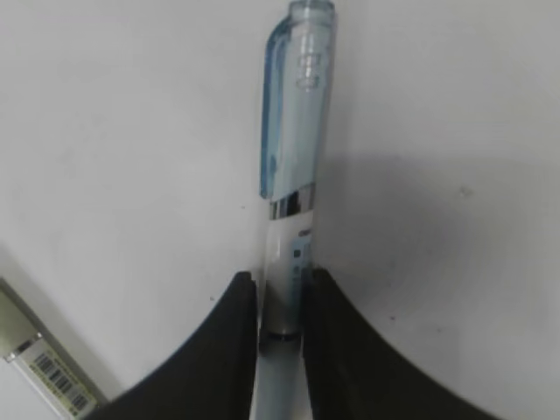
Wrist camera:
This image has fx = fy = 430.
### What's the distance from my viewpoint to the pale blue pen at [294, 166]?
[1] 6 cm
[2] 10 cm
[2] 10 cm

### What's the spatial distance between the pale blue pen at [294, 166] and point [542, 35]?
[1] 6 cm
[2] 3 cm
[1] 6 cm

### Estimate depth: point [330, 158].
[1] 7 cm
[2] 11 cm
[2] 11 cm

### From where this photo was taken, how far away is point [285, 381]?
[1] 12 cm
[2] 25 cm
[1] 12 cm

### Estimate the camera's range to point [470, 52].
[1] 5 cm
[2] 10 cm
[2] 10 cm

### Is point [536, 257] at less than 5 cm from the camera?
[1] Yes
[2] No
[2] No

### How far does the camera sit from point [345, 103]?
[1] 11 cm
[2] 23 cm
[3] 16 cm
[1] 11 cm

